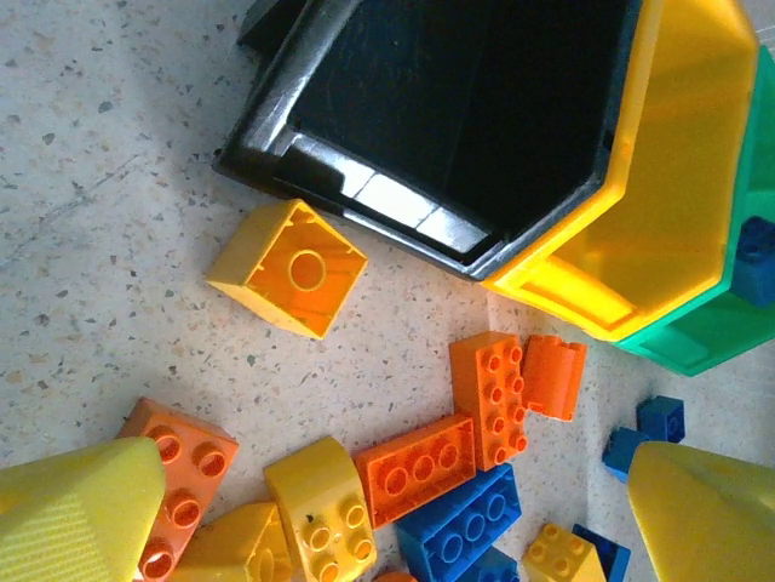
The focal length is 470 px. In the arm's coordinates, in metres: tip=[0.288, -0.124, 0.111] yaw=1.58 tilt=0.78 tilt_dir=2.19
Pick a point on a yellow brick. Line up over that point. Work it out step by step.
Yellow brick: at (290, 268)
Where the gripper would land: (222, 372)
Gap right in the image ≈ 0.008 m
Gap up in the image ≈ 0.038 m
Image right, in the arm's axes = (cos(yaw), sin(yaw)) = (cos(1.58), sin(1.58)) = (-0.009, 1.000)
Image up, in the arm's axes = (-sin(yaw), cos(yaw)) = (-1.000, -0.009)
Move = gap right × image right + gap up × image up = 0.008 × (-0.009, 1.000) + 0.038 × (-1.000, -0.009) = (-0.038, 0.008) m
Target = tip + move = (0.288, -0.124) + (-0.038, 0.008) = (0.250, -0.116) m
Length of the move = √((-0.038)² + 0.008²) = 0.039 m
Lined up before moving (within 0.02 m)? 0.039 ≥ 0.02, so no
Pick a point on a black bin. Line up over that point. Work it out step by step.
Black bin: at (460, 109)
Where the gripper would land: (222, 372)
Gap right in the image ≈ 0.116 m
Gap up in the image ≈ 0.115 m
Image right, in the arm's axes = (cos(yaw), sin(yaw)) = (cos(1.58), sin(1.58)) = (-0.009, 1.000)
Image up, in the arm's axes = (-sin(yaw), cos(yaw)) = (-1.000, -0.009)
Move = gap right × image right + gap up × image up = 0.116 × (-0.009, 1.000) + 0.115 × (-1.000, -0.009) = (-0.116, 0.115) m
Target = tip + move = (0.288, -0.124) + (-0.116, 0.115) = (0.172, -0.009) m
Length of the move = √((-0.116)² + 0.115²) = 0.163 m
Lined up before moving (within 0.02 m)? 0.163 ≥ 0.02, so no
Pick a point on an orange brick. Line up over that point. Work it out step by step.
Orange brick: at (424, 468)
Where the gripper would land: (222, 372)
Gap right in the image ≈ 0.090 m
Gap up in the image ≈ -0.058 m
Image right, in the arm's axes = (cos(yaw), sin(yaw)) = (cos(1.58), sin(1.58)) = (-0.009, 1.000)
Image up, in the arm's axes = (-sin(yaw), cos(yaw)) = (-1.000, -0.009)
Move = gap right × image right + gap up × image up = 0.090 × (-0.009, 1.000) + (-0.058) × (-1.000, -0.009) = (0.057, 0.091) m
Target = tip + move = (0.288, -0.124) + (0.057, 0.091) = (0.345, -0.033) m
Length of the move = √(0.057² + 0.091²) = 0.107 m
Lined up before moving (within 0.02 m)? 0.107 ≥ 0.02, so no
